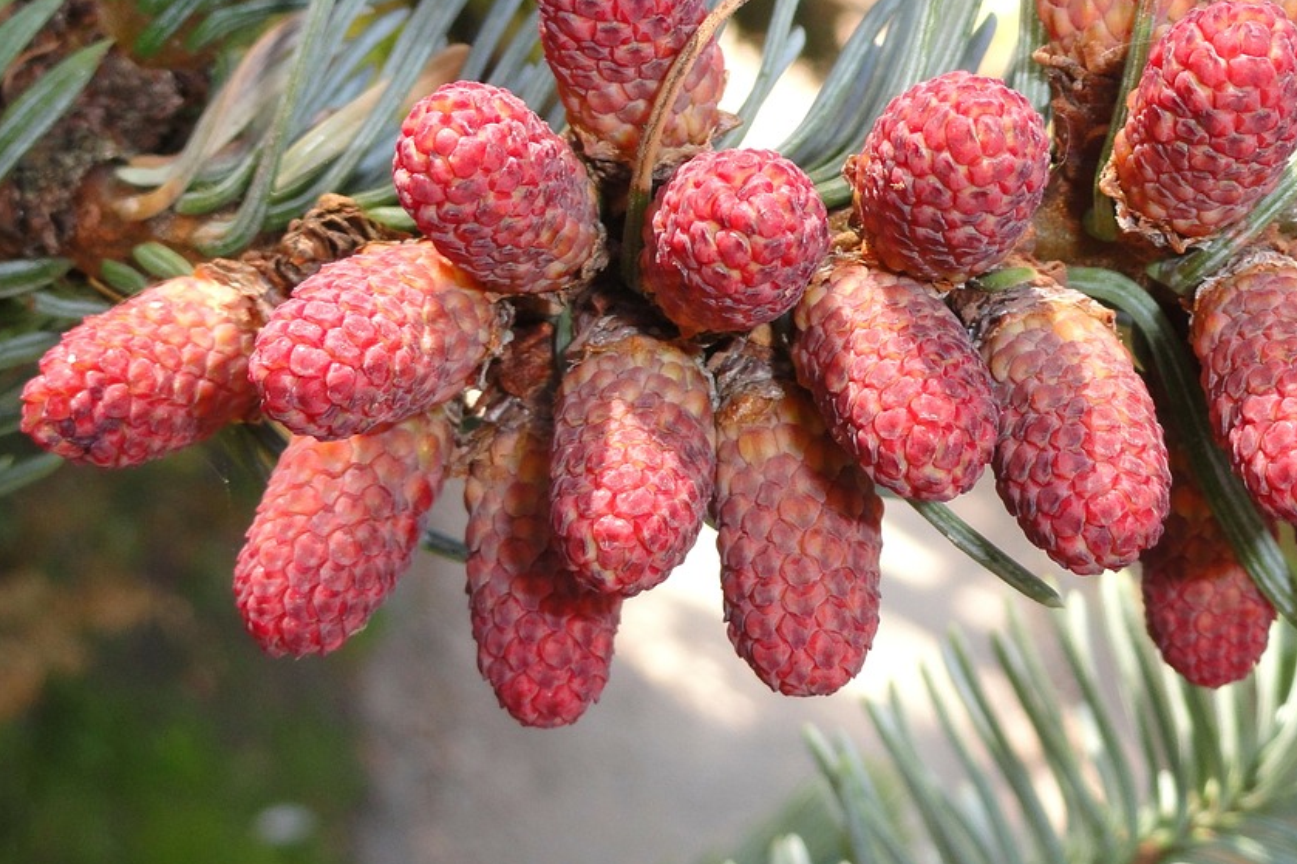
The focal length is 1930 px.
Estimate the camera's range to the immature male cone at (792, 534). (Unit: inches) 2.9 in
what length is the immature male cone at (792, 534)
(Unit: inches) 0.5 in
